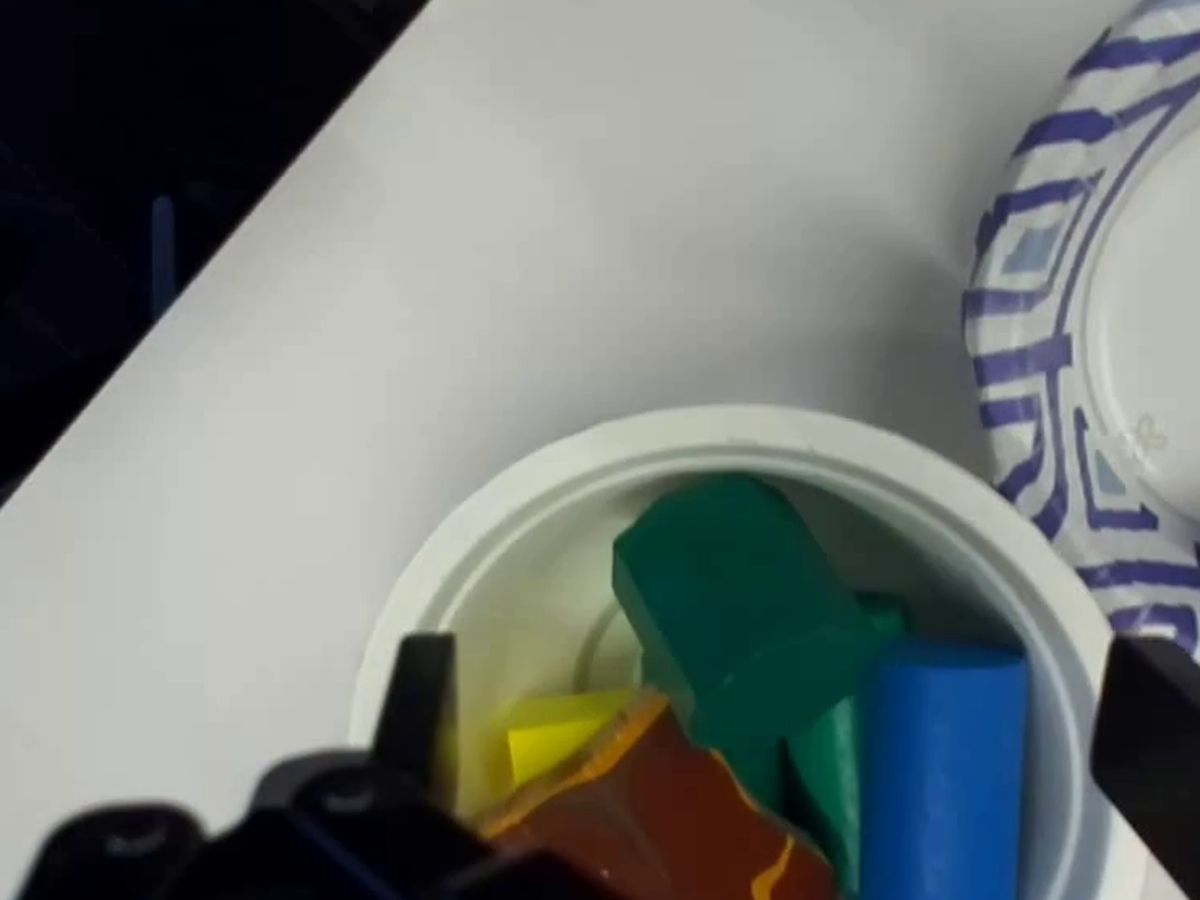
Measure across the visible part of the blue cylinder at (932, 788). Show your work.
Real size ≈ 3.3 cm
Edge pixels: (859, 785), (1021, 792)
Apparent size = √((1021 − 859)² + (792 − 785)²) = 162 px
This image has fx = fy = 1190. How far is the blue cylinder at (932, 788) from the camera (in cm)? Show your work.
Distance from the camera = focal length × real size ÷ apparent size = 1190 × 3.3 ÷ 162 = 24.2 cm
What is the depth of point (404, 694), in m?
0.137
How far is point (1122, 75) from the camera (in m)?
0.215
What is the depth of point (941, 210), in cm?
26.0
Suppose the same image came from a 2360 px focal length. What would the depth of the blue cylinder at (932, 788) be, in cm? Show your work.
Distance from the camera = focal length × real size ÷ apparent size = 2360 × 3.3 ÷ 162 = 48.1 cm
